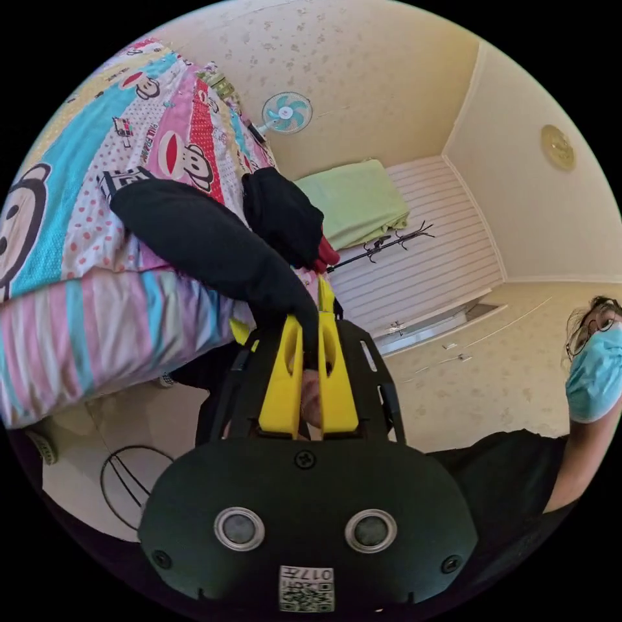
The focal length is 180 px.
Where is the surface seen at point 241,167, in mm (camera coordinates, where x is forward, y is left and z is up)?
(627, 339, 685)

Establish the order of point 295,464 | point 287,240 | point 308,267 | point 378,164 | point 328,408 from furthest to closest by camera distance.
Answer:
point 378,164
point 308,267
point 287,240
point 328,408
point 295,464

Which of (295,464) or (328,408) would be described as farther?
(328,408)

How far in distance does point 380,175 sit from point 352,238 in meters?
1.004

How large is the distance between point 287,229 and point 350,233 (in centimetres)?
186.9

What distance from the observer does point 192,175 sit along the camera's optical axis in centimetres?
32.5

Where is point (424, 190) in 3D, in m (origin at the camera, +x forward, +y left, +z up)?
(2.059, -1.650, 1.902)

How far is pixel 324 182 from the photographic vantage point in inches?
77.37

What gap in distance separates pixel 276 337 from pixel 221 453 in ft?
0.210

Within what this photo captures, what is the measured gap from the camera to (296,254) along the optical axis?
715 millimetres

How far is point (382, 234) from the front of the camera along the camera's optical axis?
223.3cm

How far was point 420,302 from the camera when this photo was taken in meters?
2.257

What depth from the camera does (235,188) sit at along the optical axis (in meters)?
0.532

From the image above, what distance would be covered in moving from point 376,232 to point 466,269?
1396mm

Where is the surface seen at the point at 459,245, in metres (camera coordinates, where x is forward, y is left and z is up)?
(1.985, -2.036, 1.017)

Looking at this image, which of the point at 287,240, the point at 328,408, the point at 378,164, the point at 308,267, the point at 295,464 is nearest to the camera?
the point at 295,464

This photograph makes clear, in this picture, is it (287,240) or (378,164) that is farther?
(378,164)

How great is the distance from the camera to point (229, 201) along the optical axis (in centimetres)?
46.9

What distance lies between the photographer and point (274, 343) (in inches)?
3.75

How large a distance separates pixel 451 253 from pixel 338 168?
6.278 ft

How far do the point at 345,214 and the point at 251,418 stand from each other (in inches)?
95.10

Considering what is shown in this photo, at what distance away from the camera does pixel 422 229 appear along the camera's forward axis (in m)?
2.115
